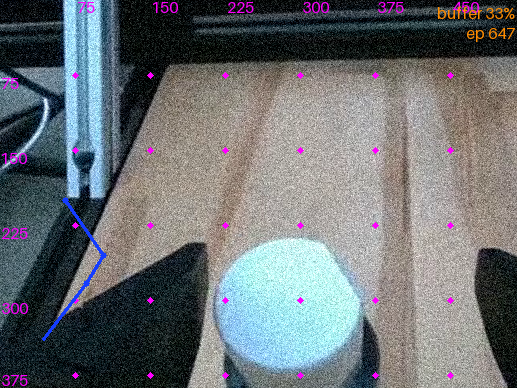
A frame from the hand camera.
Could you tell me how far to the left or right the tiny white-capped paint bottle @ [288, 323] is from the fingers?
Left: 12 mm.
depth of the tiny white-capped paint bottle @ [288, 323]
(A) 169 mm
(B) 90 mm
B
